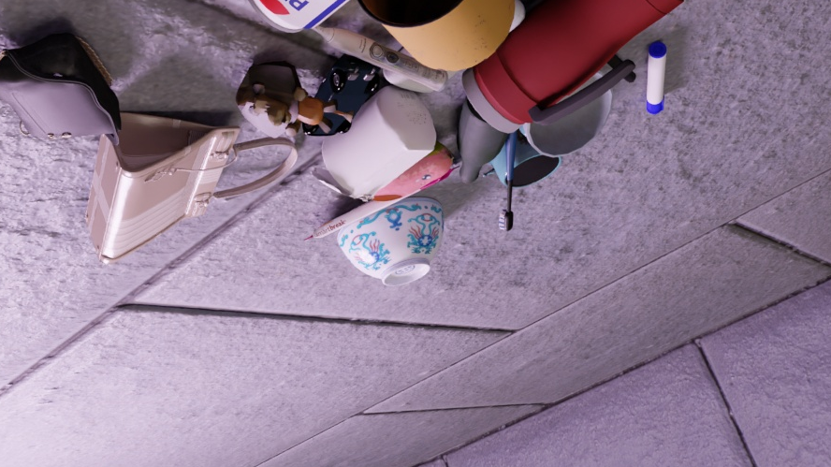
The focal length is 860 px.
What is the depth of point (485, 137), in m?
0.91
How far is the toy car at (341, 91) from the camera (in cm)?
79.0
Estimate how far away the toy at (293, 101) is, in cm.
74.5
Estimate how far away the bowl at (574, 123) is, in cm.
91.6
